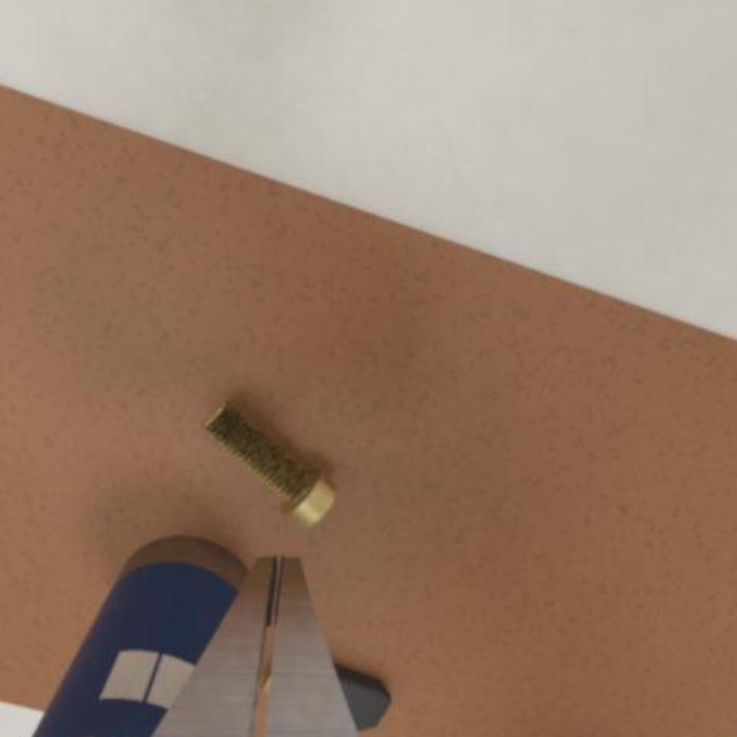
What is the full left/right, up/down, forward/back move of the jaws toward the bolt at 273,467? Measure in centimetres. -> Should be 0.4 cm to the left, 0.6 cm up and 3.9 cm forward.
Left or right of the claw is the bottle? -> Left, that's it.
Gripper needs to face the spot at 501,643. What's the shift across and up/down? Measure in centimetres. -> Translate 7.9 cm to the right and 7.5 cm down.
you're the gripper. is the spot at 695,238 less than 37 cm from your fingertips? Answer yes or no. -> yes
